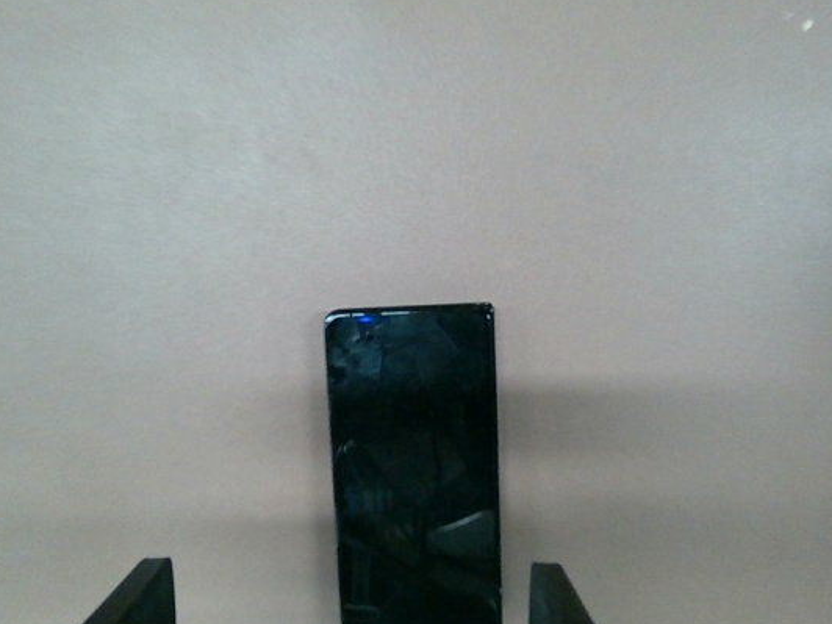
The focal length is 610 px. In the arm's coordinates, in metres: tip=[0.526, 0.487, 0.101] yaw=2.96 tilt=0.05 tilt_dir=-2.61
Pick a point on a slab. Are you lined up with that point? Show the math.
Slab: at (413, 480)
Spot straight below the gripper: (362, 484)
Offset right in the image ≈ 0.021 m
Offset up in the image ≈ 0.002 m
Image right, in the arm's axes = (cos(yaw), sin(yaw)) = (cos(2.96), sin(2.96)) = (-0.984, 0.181)
Image up, in the arm's axes = (-sin(yaw), cos(yaw)) = (-0.181, -0.984)
Move = offset right × image right + offset up × image up = 0.021 × (-0.984, 0.181) + 0.002 × (-0.181, -0.984) = (-0.021, 0.002) m
Target = tip + move = (0.526, 0.487) + (-0.021, 0.002) = (0.505, 0.489) m
Length of the move = √((-0.021)² + 0.002²) = 0.021 m
Lined up (within 0.02 m)? 0.021 ≥ 0.02, so no
